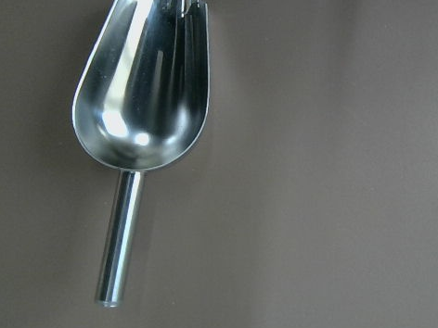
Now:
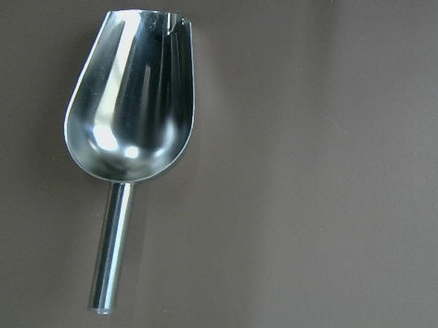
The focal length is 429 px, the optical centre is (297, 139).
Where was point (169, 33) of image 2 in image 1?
[183, 15]
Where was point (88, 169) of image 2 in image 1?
[96, 155]
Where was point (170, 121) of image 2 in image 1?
[183, 108]
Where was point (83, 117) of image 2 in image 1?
[91, 101]
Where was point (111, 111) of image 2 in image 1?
[121, 96]
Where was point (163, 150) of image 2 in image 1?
[175, 138]
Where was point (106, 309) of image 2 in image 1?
[113, 301]
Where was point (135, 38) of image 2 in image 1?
[147, 19]
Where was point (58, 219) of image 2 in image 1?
[64, 207]
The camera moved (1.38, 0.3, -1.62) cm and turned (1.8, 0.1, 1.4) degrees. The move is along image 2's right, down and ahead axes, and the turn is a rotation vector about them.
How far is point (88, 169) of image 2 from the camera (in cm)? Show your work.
Same point in image 1: (96, 155)
Lens distortion: small
With the camera's turn undone = (96, 155) rotated by (-1.8, -0.1, -1.4) degrees = (95, 173)
Shift in x = 95 − 88 = 7 px, too small to triangulate
Depth ≈ 32.3 cm
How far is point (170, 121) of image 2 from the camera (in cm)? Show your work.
Same point in image 1: (183, 108)
Lens distortion: small
With the camera's turn undone = (183, 108) rotated by (-1.8, -0.1, -1.4) degrees = (182, 124)
Shift in x = 182 − 170 = 12 px
Pixels from centre = 182 − 297 = -115 px
Depth = (focal length × move right − pixels from centre × move ahead) / shift = (429 × 1.38 − (-115) × (-1.62)) / 12 = (592.02 − 186.3) / 12 = 405.72 / 12 = 33.8 cm
